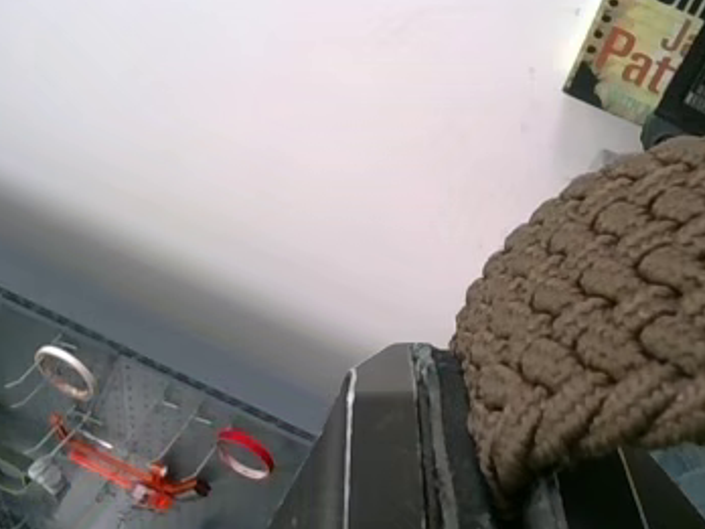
How far away from the viewer does the surface at (5, 446) sit (mm)? Reply in plain English. Looks like 1299 mm.
how far is it the surface at (525, 361) to the surface at (606, 25)
In mm, please. Reply in plain English. It comes to 625 mm.
When you look at this photo, can you tell me which of the two, the surface at (462, 55) or the surface at (43, 189), is positioned farther away from the camera that took it? Reply in plain English. The surface at (43, 189), by depth.
Tell which is farther away: the surface at (606, 25) or the surface at (596, 521). Reply in plain English. I'd go with the surface at (606, 25).
Quick one: depth of the surface at (146, 467) (mm)? Reply in plain English. That's 1192 mm.
Check whether the distance from the camera to the surface at (525, 361) exceeds 160 mm. No.
